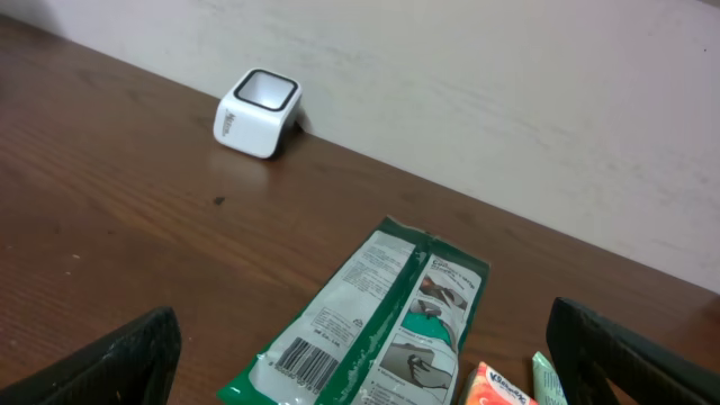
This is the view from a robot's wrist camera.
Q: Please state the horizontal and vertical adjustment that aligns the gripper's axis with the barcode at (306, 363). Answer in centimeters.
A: 3.6 centimeters left; 13.7 centimeters down
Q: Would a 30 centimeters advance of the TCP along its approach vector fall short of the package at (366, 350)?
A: no
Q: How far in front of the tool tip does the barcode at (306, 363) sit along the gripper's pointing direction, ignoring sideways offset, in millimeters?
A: 111 millimeters
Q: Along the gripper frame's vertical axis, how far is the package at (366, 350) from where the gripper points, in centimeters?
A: 14.7 centimeters down
